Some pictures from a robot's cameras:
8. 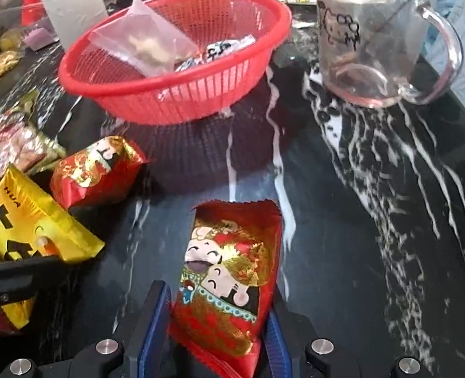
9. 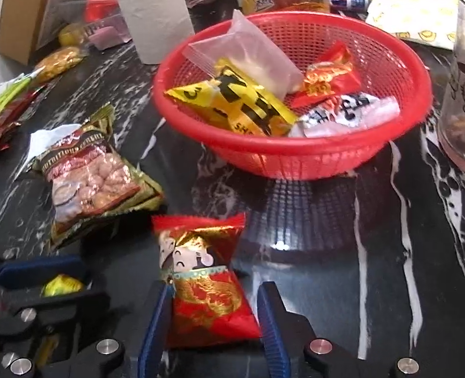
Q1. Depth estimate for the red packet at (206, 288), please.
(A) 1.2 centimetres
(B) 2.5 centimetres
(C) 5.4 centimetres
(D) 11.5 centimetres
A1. D

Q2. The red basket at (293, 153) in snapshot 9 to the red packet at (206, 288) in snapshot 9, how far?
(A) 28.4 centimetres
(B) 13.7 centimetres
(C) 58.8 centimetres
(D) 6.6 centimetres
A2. D

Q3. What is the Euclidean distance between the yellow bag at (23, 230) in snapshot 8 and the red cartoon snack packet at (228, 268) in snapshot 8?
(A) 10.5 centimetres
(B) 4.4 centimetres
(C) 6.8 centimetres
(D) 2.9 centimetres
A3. A

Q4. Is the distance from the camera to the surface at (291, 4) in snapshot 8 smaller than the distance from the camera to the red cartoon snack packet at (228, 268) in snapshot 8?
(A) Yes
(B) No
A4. B

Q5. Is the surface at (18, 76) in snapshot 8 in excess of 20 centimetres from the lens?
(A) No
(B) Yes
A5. B

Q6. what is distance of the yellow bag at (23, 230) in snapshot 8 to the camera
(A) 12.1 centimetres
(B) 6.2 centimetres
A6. A

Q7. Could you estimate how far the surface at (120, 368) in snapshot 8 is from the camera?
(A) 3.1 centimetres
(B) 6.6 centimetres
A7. B

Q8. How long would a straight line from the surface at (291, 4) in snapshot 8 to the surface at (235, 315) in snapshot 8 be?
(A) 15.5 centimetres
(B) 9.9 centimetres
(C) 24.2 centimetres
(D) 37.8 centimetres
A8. D

